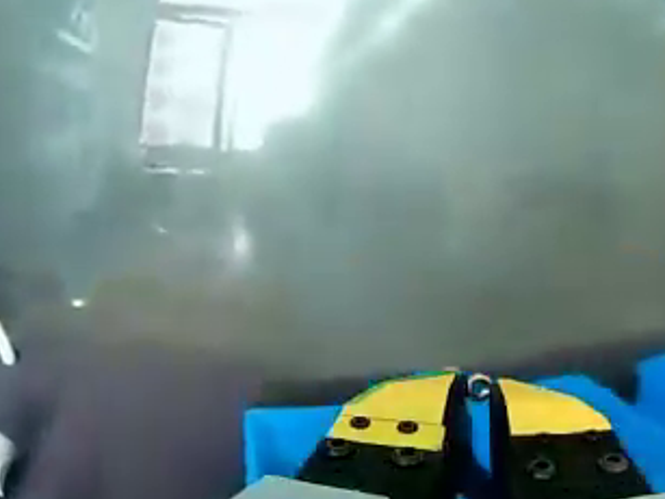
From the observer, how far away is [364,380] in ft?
1.69

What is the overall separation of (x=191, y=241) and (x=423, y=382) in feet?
1.30

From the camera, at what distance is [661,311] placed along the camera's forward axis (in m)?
0.56

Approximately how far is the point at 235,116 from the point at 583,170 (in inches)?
16.06

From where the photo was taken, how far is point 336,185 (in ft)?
1.52

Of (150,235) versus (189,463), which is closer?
(189,463)

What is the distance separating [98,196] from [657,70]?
2.336 ft

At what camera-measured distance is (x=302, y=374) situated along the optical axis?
1.661 feet

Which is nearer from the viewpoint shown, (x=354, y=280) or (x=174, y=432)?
(x=174, y=432)

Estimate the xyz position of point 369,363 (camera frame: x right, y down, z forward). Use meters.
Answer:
(0.036, 0.128, 0.512)

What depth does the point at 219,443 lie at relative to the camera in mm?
367

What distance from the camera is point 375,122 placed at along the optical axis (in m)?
0.45

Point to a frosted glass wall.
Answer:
(492,87)

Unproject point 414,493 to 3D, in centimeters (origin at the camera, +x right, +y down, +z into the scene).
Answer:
(1.0, 4.1, 6.8)

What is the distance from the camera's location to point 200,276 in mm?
472

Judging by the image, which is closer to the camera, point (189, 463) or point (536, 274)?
point (189, 463)

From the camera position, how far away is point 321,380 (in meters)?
0.51

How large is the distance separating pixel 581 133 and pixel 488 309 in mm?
243
